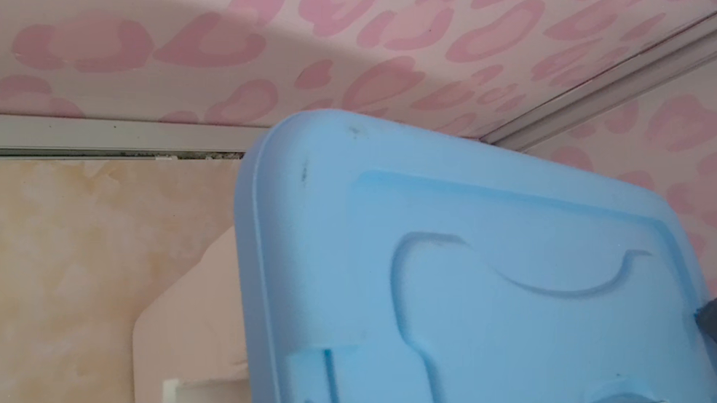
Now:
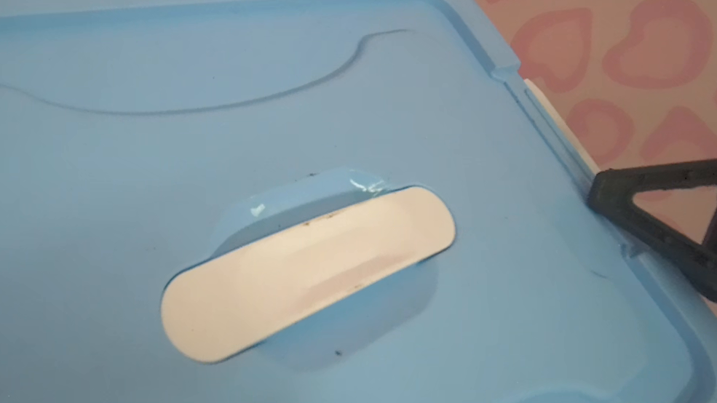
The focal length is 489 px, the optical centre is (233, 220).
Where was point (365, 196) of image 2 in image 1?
[643, 402]
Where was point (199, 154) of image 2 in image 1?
[560, 336]
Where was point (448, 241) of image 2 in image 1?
out of view
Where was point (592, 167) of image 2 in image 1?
out of view
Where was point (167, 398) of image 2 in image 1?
out of view
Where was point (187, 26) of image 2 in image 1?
[543, 214]
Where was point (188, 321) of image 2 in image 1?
out of view
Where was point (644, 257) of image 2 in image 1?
out of view
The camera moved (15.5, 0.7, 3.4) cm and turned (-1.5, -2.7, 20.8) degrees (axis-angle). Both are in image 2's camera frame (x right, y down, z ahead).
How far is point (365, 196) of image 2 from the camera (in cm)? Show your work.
Match in image 1: (643, 402)
Lens distortion: small, but non-square pixels can throw off triangulation
Estimated depth ≈ 16.9 cm
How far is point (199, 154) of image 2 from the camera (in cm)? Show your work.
Match in image 1: (560, 336)
Lens distortion: small
With the camera's turn undone = (560, 336) rotated by (1.5, 2.7, -20.8) degrees = (612, 195)
Shift in x = 612 - 199 = 413 px
Pixels from centre = 612 - 233 = 379 px
Depth = (focal length · move right - pixels from centre · move ahead) / shift = (489 · 15.5 - 379 · 3.4) / 413 = (7579.5 - 1288.6) / 413 = 6290.9 / 413 = 15.2 cm
